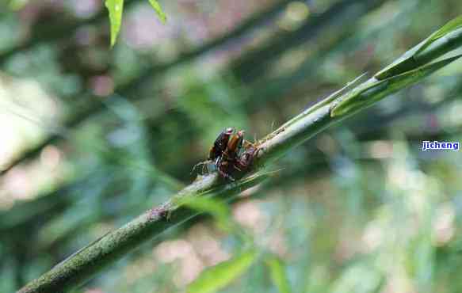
Question: Estimate the camera's range to the spot at pixel (381, 83).
Options: 5.5 in | 8.6 in | 3.5 in
Answer: 8.6 in

Question: How distant is the green leaf near (210, 209) from the spot at pixel (381, 83)?
Options: 0.6 in | 3.9 in | 2.1 in | 1.2 in
Answer: 2.1 in

Question: Taking 14 in as the threshold, is the green leaf near (210, 209) beyond it from the camera?
Options: Yes | No
Answer: No

Question: Determine whether the spot at pixel (178, 214) is located at a distance greater than 4 in from the camera.
Options: Yes | No
Answer: Yes

Question: Say how far the spot at pixel (237, 171) is from the spot at pixel (366, 98).
Options: 1.1 in | 1.6 in
Answer: 1.6 in

